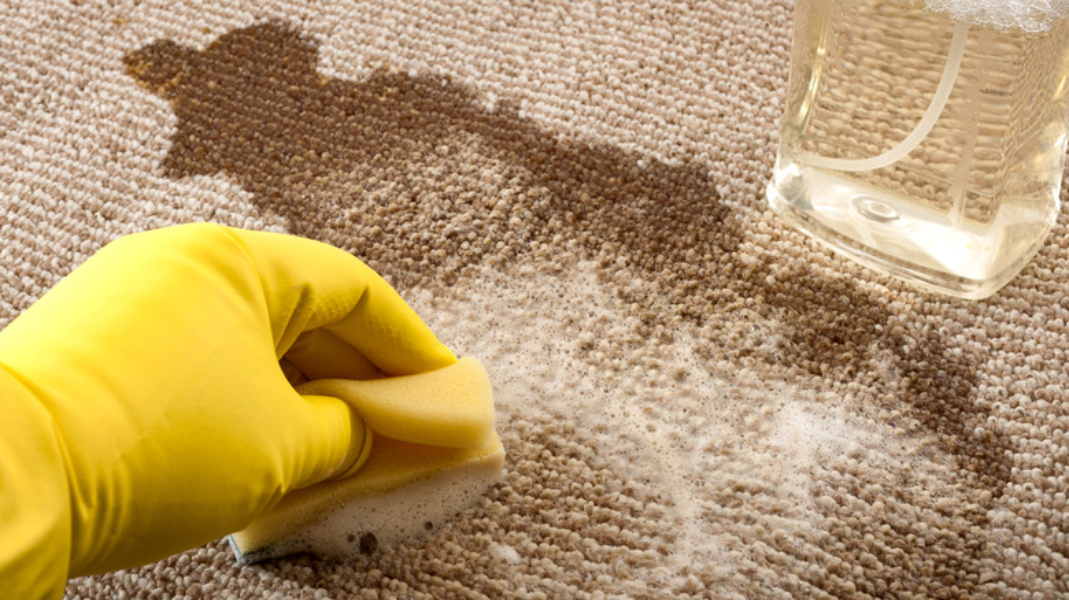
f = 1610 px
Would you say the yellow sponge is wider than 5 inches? No
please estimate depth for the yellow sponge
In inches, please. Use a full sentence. From where the picture was taken, the yellow sponge is about 20.1 inches away.
